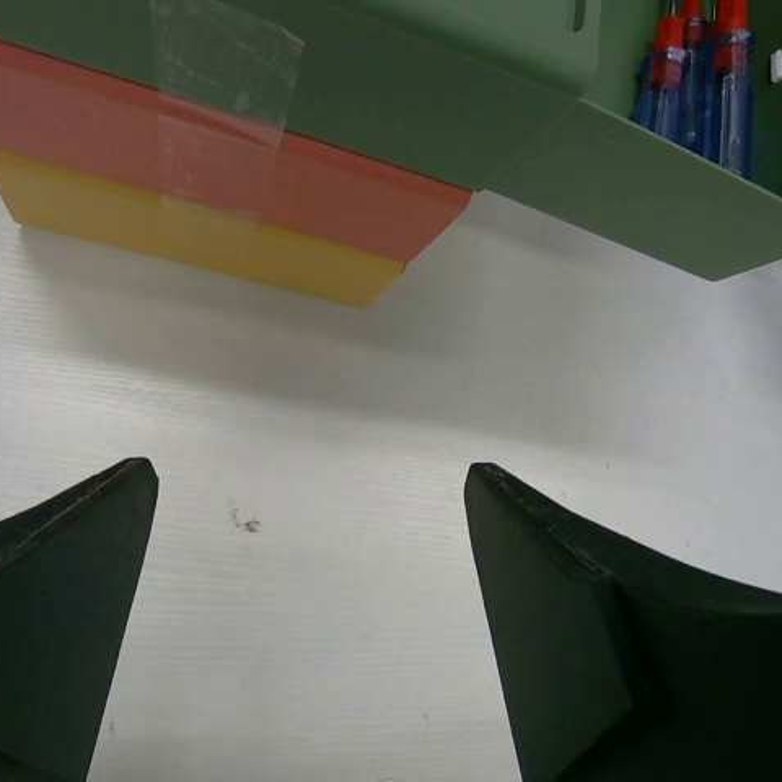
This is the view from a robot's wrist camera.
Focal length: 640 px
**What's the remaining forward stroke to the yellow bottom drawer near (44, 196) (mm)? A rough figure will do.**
173

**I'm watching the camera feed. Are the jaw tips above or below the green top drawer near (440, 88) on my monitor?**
below

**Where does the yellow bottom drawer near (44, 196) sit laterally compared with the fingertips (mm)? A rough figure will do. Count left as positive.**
128

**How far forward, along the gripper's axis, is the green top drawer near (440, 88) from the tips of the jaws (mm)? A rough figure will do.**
111

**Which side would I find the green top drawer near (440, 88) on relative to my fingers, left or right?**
right

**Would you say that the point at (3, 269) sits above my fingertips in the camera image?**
yes

